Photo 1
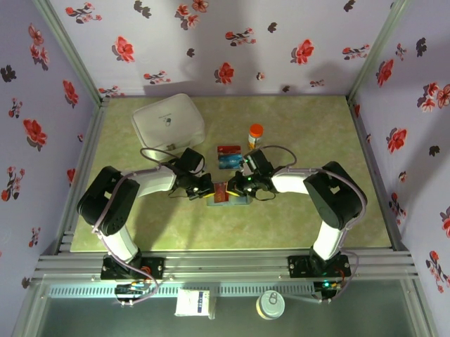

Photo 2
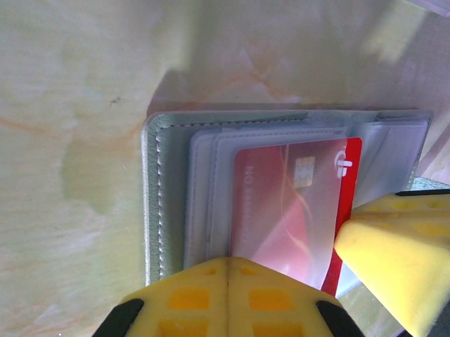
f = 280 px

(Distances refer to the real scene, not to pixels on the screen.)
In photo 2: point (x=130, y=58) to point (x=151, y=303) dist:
6 cm
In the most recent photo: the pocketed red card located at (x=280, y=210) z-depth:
10 cm
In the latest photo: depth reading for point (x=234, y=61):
8 cm
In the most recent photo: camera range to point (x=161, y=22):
6 cm
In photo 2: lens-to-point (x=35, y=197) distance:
6 cm
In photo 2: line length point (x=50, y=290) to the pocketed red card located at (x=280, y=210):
7 cm
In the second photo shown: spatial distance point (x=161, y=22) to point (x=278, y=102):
4 cm
